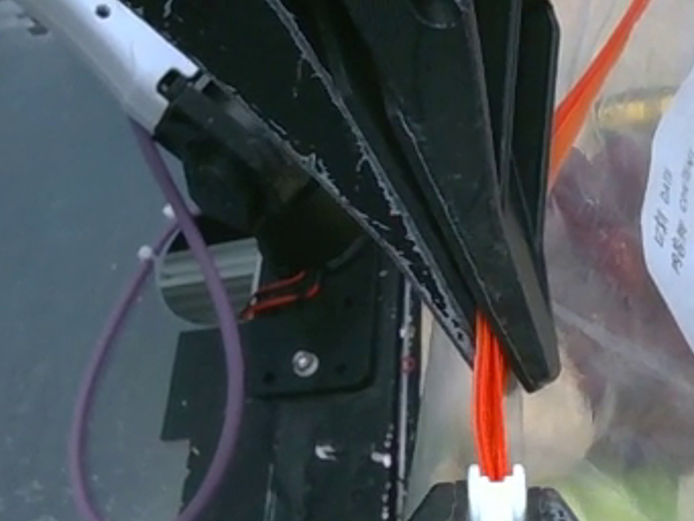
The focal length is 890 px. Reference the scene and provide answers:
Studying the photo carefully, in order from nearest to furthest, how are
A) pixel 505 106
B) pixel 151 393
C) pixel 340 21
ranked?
pixel 340 21
pixel 505 106
pixel 151 393

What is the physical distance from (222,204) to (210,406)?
115 mm

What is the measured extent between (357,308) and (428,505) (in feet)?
1.172

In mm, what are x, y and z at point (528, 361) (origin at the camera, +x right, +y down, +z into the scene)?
(34, 19, 160)

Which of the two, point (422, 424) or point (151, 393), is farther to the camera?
point (151, 393)

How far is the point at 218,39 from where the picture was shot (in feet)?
0.436

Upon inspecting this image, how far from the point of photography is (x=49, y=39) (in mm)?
736

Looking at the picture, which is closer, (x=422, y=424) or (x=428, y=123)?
(x=428, y=123)

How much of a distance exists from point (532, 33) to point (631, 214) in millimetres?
52

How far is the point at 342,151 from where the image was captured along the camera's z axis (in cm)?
14.3

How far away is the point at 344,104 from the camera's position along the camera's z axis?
0.138 meters

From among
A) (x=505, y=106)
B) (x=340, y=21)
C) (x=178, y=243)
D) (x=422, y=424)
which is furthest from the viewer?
(x=178, y=243)

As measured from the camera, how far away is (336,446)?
1.476ft

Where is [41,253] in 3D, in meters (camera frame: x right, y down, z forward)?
(-0.188, -0.004, 0.602)

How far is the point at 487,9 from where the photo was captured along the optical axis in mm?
161

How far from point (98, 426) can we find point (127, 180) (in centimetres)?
17.6

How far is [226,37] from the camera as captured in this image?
0.436ft

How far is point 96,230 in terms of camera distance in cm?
59.5

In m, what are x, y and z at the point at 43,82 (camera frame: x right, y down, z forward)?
(-0.219, -0.131, 0.706)

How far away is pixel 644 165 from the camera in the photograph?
205 mm

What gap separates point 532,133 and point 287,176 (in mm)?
246

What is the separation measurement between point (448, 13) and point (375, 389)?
348 mm

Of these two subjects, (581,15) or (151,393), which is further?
(151,393)
